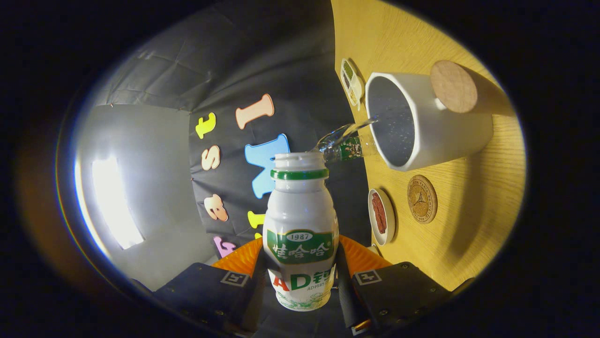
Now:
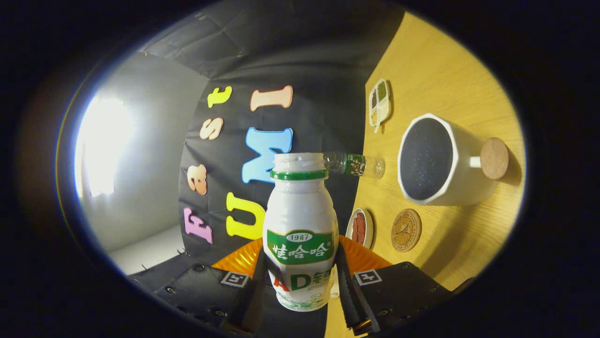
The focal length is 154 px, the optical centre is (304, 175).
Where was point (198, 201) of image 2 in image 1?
[223, 228]
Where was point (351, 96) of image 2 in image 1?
[327, 85]
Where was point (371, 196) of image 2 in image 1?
[380, 173]
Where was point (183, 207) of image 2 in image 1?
[212, 237]
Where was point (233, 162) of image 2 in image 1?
[242, 183]
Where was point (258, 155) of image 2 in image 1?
[262, 168]
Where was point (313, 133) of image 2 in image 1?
[306, 131]
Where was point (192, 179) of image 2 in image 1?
[211, 210]
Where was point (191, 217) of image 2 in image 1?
[223, 243]
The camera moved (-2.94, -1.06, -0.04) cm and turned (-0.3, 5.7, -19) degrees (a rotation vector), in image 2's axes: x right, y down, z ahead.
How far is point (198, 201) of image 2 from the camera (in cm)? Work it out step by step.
Same point in image 1: (223, 228)
Lens distortion: too large to triangulate
Estimated depth ≈ 89.2 cm
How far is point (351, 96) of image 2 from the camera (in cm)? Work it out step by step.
Same point in image 1: (327, 85)
Lens distortion: too large to triangulate
Estimated depth ≈ 74.2 cm
